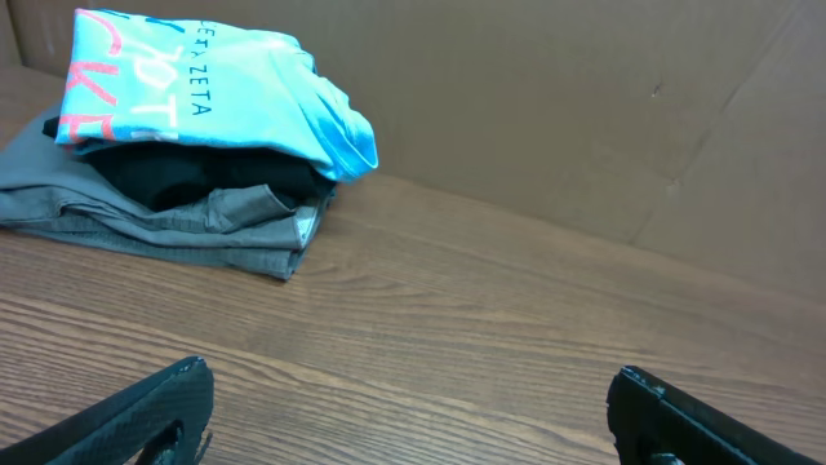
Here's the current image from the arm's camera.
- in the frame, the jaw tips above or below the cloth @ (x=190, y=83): Below.
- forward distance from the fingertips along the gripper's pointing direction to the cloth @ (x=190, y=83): 29.2 cm.
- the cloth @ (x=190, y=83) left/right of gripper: Left.
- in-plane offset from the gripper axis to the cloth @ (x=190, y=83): Left 18.4 cm, up 3.2 cm.
